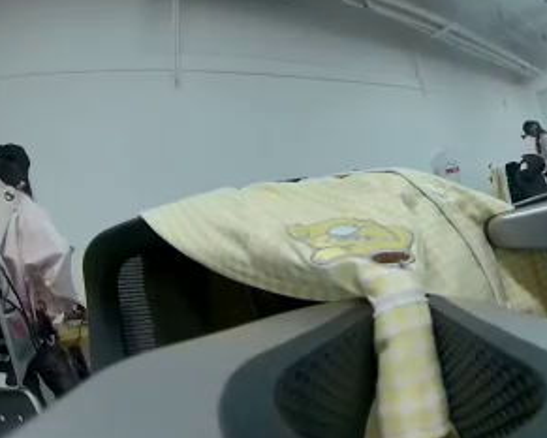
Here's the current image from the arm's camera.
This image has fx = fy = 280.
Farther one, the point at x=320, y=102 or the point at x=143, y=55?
The point at x=320, y=102
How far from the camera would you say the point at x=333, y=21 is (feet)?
7.8 feet
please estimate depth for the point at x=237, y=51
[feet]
6.9 feet
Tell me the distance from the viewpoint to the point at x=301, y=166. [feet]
7.5 feet
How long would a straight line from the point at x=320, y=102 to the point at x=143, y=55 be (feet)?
4.7 feet
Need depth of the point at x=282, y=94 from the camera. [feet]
7.3 feet
